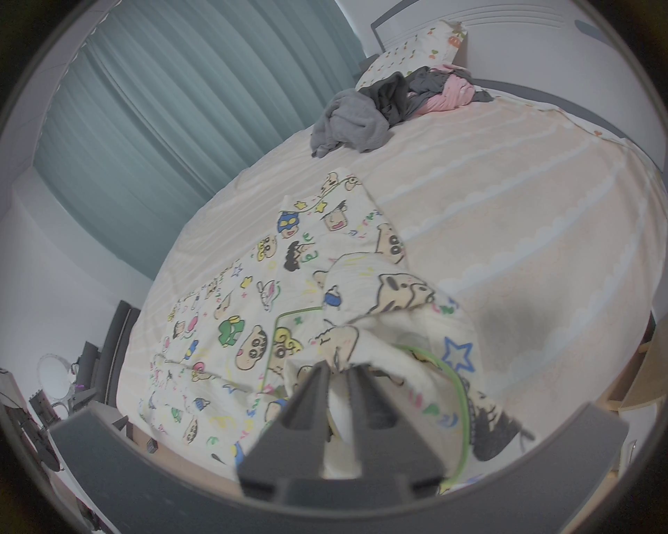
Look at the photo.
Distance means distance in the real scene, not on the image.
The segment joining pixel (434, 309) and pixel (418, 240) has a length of 3.3 inches.
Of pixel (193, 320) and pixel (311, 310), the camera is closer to pixel (311, 310).
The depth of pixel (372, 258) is 6.0 inches.
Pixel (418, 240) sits 6.6 inches from the camera.
